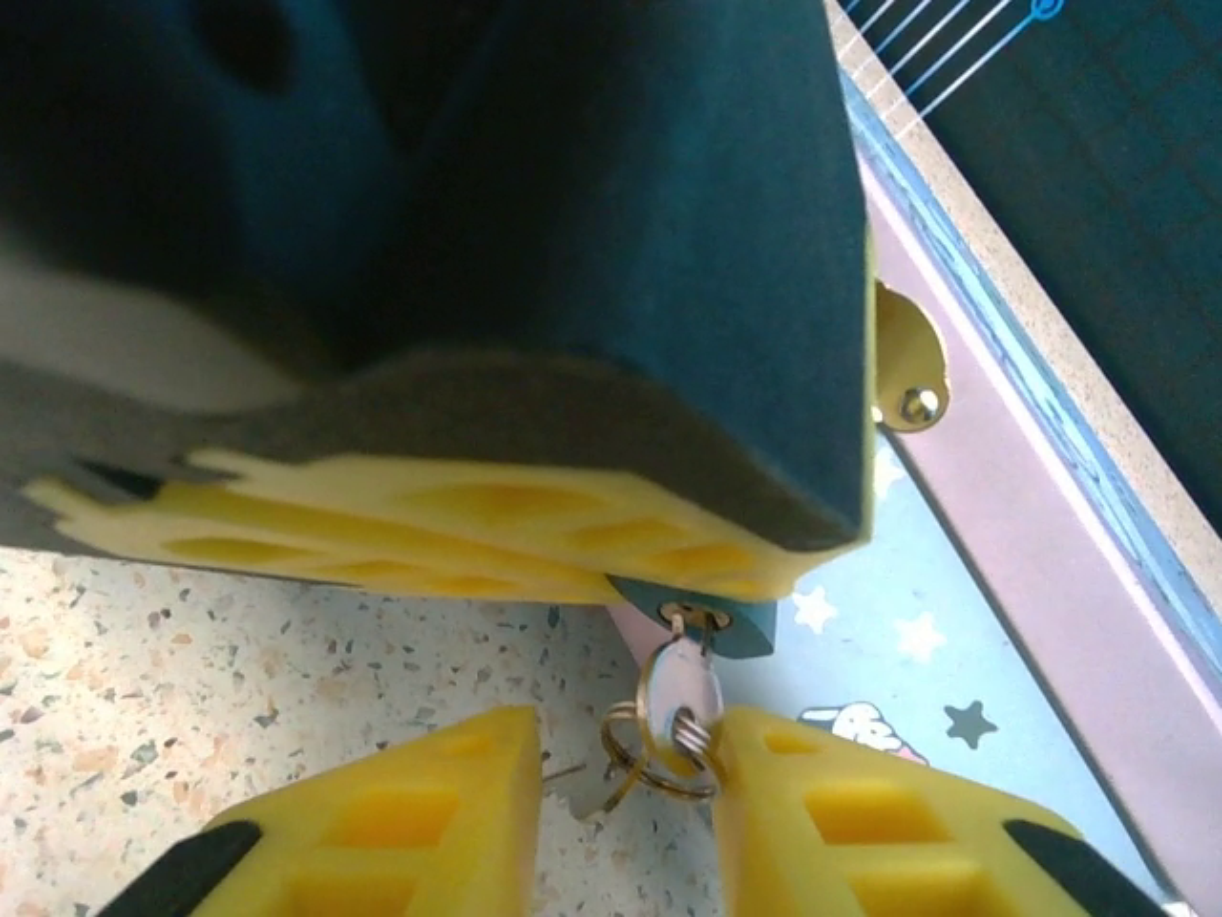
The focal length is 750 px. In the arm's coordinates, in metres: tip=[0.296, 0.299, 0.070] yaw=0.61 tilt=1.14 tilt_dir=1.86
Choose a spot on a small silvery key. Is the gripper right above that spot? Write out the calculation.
Small silvery key: at (673, 692)
Going straight down, the gripper lands at: (624, 743)
Offset right in the image: about -0.005 m (measured parallel to the ground, though from here the point appears right of the landing spot)
Offset up in the image: about 0.002 m
Image right, in the arm's axes = (cos(yaw), sin(yaw)) = (cos(0.61), sin(0.61)) = (0.820, 0.573)
Image up, in the arm's axes = (-sin(yaw), cos(yaw)) = (-0.573, 0.820)
Move = offset right * image right + offset up * image up = -0.005 * (0.820, 0.573) + 0.002 * (-0.573, 0.820) = (-0.005, -0.001) m
New position = tip + move = (0.296, 0.299) + (-0.005, -0.001) = (0.291, 0.298) m
Distance to move = sqrt((-0.005)^2 + (-0.001)^2) = 0.005 m
Lined up (within 0.02 m)? 0.005 < 0.02, so yes
